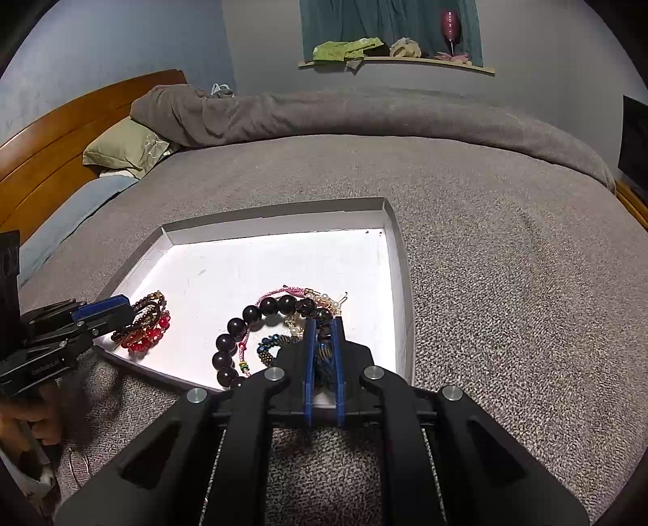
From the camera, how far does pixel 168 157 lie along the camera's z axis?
858mm

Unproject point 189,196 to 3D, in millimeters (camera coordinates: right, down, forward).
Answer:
(-273, -143, 453)

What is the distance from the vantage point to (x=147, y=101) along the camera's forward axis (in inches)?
28.50

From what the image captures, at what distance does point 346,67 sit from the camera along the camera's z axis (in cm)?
154.8

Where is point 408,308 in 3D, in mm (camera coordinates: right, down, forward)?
(50, 25, 133)

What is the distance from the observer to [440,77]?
137.7 cm

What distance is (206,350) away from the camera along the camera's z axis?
16.8 centimetres

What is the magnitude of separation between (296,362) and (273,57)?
2.411 meters

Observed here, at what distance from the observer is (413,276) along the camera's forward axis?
0.652 ft

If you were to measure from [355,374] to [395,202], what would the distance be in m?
0.262

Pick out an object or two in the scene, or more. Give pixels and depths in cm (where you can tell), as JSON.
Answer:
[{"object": "white shallow tray", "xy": [279, 213], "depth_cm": 25.6}, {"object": "dark blue braided bracelet", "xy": [324, 356]}, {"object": "large dark bead bracelet", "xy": [247, 324]}, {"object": "thin metal ring", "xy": [78, 465]}, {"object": "pink cord bracelet", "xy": [274, 294]}, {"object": "wooden headboard", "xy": [61, 137]}]

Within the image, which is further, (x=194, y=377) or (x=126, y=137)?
(x=126, y=137)

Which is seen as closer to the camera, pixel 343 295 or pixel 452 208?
pixel 343 295

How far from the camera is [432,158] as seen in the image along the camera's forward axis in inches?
16.26

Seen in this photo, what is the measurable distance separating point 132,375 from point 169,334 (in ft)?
0.180

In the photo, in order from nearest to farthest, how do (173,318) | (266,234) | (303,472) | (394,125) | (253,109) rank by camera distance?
(303,472) → (173,318) → (266,234) → (394,125) → (253,109)

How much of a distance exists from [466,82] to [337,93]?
155.7 centimetres

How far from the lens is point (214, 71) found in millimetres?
1490
